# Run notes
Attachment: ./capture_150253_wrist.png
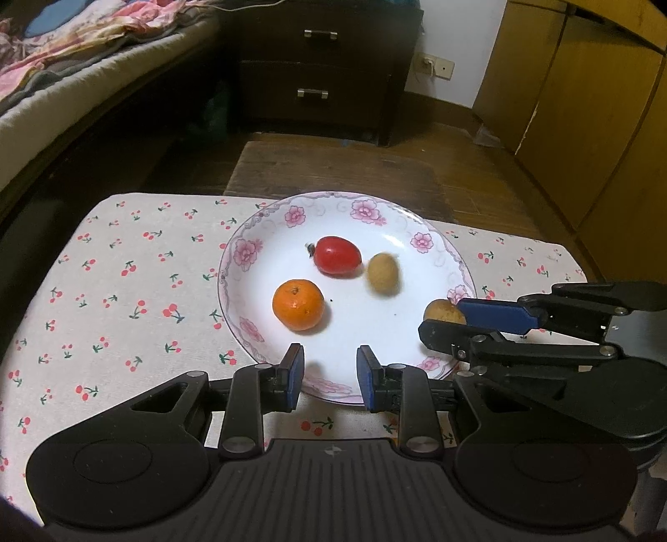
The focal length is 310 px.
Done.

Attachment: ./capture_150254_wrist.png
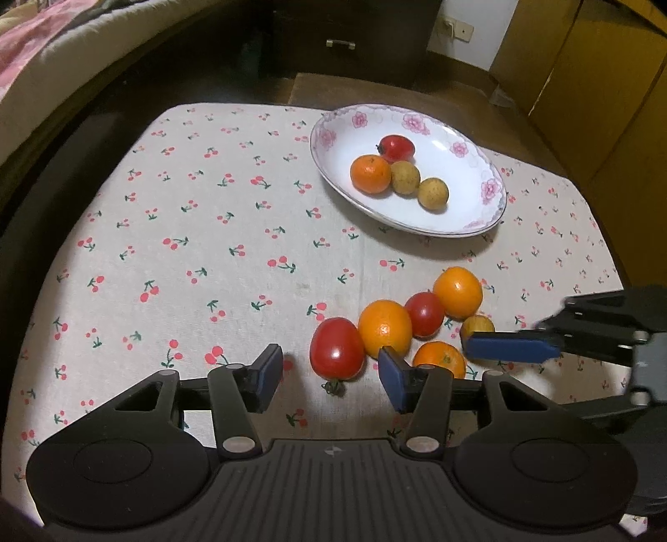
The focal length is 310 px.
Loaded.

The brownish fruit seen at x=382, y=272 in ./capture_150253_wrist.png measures 2.5 centimeters across.
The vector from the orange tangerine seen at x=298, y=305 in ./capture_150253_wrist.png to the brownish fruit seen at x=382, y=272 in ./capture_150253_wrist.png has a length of 6.8 centimeters.
